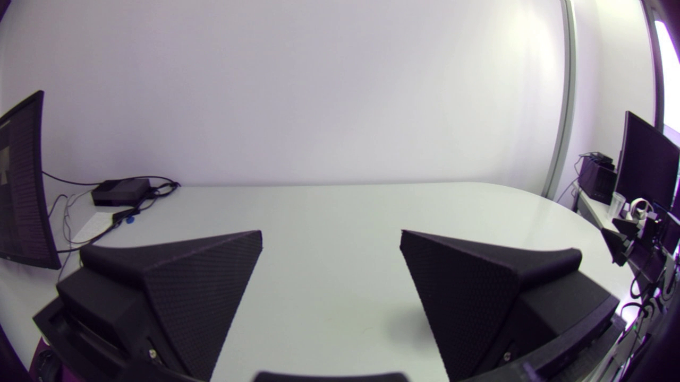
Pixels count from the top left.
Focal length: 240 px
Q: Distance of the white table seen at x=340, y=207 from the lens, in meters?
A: About 0.699 m from the camera.
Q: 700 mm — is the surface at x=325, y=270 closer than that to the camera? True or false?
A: True.
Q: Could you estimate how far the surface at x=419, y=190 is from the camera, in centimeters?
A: I'd estimate 83.1 cm.
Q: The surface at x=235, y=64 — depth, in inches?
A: It's 25.7 in away.
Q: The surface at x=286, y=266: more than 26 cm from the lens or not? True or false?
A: True.
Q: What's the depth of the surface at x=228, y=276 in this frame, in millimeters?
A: 78 mm from the camera.
